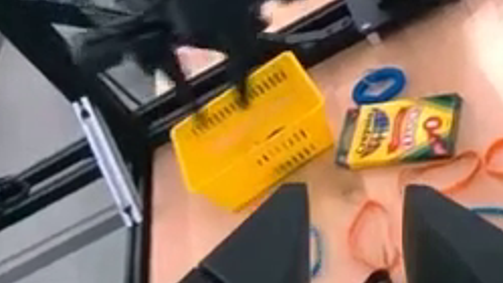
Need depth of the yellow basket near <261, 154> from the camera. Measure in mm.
Approx. 623 mm.

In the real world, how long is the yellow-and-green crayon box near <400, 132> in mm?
Approx. 116 mm.

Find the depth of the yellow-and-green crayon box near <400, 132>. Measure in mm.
Approx. 598 mm.

